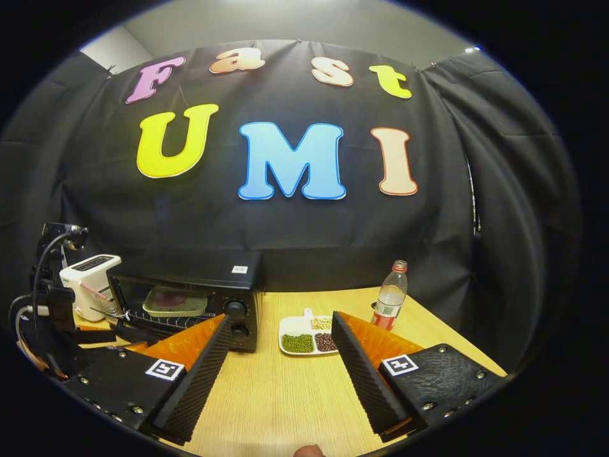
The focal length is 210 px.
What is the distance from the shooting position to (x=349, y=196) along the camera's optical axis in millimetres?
622

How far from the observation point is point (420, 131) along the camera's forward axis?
0.640 metres

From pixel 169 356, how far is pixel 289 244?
54.9 centimetres

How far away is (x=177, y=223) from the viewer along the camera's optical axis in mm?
549

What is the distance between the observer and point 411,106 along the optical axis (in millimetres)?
631

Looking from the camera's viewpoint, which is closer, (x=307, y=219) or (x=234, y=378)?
(x=234, y=378)

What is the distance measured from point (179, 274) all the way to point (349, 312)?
449mm

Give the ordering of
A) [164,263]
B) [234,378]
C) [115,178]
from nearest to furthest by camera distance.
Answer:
[234,378] → [164,263] → [115,178]

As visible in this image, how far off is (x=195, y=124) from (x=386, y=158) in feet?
2.148

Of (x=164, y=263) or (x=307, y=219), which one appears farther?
(x=307, y=219)

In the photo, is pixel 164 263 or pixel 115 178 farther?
pixel 115 178

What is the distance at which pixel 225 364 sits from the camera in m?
0.283

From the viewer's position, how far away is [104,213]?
1.601 feet

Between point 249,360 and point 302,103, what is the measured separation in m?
0.819

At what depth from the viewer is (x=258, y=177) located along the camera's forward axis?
1.872 ft

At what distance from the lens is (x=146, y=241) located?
0.536m

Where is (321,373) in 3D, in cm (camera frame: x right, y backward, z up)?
(4.4, -28.2, -29.8)

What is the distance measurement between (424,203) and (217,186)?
72.5 centimetres

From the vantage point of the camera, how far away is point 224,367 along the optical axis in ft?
0.890

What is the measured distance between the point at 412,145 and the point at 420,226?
0.346m

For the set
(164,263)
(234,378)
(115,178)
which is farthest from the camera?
(115,178)

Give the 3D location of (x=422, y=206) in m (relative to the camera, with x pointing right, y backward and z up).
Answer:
(0.447, -0.667, 0.094)

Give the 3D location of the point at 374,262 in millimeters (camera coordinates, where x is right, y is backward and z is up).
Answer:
(246, -668, -130)
